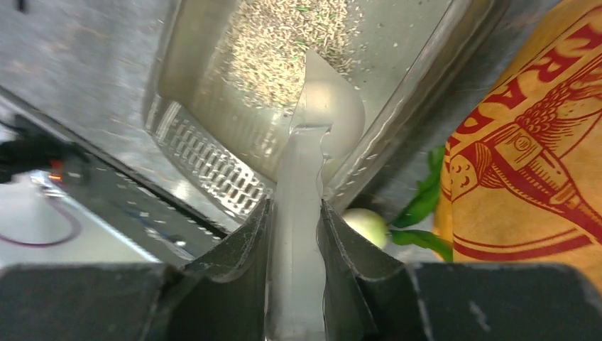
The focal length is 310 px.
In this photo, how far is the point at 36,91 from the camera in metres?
0.540

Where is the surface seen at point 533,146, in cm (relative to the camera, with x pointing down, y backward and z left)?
(-1.2, -15.0, -11.5)

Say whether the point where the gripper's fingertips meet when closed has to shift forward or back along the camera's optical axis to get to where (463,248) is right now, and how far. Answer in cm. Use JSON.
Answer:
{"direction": "forward", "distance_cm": 1.9}

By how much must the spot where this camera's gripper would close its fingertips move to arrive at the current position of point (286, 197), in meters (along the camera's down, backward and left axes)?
(-0.005, 0.006, 0.004)

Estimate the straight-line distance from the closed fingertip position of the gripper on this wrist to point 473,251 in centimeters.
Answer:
9.9

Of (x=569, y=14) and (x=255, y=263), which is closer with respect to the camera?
(x=255, y=263)

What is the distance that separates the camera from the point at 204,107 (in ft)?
1.325

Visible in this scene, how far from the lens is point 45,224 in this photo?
2.093ft

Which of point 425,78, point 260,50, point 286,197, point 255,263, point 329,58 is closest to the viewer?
point 255,263

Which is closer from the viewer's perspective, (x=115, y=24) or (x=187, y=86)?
(x=187, y=86)

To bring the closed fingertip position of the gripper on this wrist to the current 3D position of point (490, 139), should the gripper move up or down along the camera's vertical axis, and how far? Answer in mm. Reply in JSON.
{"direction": "up", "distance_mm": 35}

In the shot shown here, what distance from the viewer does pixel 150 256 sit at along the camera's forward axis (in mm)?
536

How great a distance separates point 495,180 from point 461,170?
2.1cm

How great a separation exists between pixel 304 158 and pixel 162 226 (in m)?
0.424

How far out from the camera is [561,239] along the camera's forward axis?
0.436 feet

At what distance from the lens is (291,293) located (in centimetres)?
11.3

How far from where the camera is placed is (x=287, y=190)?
146 millimetres

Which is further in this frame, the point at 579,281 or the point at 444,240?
the point at 444,240

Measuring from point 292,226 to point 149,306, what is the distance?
0.331ft

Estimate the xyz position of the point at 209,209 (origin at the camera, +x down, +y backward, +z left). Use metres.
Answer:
(0.058, -0.459, 0.135)

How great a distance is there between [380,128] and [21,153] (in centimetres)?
58.6

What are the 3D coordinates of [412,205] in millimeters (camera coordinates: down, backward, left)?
(35, -311, -114)

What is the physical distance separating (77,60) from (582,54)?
1.984 ft

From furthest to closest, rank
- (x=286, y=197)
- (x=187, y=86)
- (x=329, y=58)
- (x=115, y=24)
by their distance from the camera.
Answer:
(x=115, y=24)
(x=187, y=86)
(x=329, y=58)
(x=286, y=197)

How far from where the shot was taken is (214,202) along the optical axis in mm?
350

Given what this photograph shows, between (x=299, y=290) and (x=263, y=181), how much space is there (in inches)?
8.70

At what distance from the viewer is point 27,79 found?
1.771 feet
